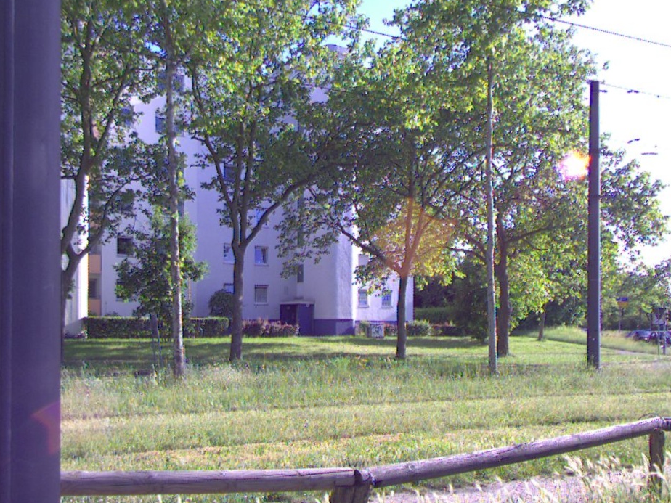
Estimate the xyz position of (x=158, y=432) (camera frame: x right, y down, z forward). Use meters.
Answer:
(-2.04, 2.01, 7.98)

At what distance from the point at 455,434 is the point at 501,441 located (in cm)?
109

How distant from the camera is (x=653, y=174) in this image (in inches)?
1312

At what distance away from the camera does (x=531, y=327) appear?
63890 mm

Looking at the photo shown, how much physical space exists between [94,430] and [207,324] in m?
36.8

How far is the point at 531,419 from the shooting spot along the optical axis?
981 centimetres

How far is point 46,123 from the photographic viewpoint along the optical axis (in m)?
1.97

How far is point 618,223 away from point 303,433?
31358mm

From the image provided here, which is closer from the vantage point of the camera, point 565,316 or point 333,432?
point 333,432

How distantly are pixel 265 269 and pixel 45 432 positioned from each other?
4552 centimetres

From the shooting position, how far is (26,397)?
10461 millimetres

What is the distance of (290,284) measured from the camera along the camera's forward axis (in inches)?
2146

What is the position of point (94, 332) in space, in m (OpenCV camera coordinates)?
(-12.39, 4.02, 35.65)

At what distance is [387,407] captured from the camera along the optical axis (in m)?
10.4

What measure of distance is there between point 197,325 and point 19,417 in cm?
3443

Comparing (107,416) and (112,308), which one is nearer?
(107,416)

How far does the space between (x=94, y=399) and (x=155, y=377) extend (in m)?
3.35

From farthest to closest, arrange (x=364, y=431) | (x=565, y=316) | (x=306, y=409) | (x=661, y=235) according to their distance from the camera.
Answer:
(x=565, y=316)
(x=661, y=235)
(x=306, y=409)
(x=364, y=431)

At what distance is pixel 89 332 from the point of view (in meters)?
35.6

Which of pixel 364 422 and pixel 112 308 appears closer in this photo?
pixel 364 422

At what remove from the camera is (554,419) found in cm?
997

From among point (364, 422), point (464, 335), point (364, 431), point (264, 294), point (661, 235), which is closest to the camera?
point (364, 431)

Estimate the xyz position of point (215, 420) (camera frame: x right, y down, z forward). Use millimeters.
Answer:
(-1474, 1991, 8536)
